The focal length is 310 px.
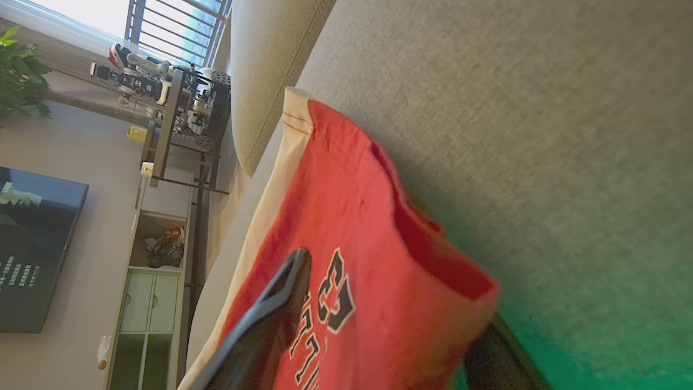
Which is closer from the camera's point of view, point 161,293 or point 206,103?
point 161,293

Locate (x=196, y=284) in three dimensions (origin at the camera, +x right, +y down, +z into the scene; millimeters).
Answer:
(-1194, 715, 2458)

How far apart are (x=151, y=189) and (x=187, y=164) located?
1.553 feet

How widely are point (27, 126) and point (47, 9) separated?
1291mm

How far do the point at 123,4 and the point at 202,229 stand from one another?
2.451m

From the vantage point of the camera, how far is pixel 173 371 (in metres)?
1.806

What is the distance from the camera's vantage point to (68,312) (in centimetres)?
200.1

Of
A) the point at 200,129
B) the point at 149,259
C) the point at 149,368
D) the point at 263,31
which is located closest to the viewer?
the point at 263,31

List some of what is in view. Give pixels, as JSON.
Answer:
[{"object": "raised leg hem", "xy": [440, 273]}]

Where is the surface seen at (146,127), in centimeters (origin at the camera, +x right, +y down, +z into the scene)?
(-193.5, -64.6, 315.8)

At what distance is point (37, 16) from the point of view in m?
3.056

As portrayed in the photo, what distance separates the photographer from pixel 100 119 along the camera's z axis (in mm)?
3149

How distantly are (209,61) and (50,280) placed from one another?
2.822 m

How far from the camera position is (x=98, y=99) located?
10.257ft

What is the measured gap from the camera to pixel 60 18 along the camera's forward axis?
3.158 meters

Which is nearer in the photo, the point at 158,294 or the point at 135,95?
the point at 158,294

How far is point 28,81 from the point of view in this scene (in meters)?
2.727

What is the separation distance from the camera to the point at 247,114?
1.754ft
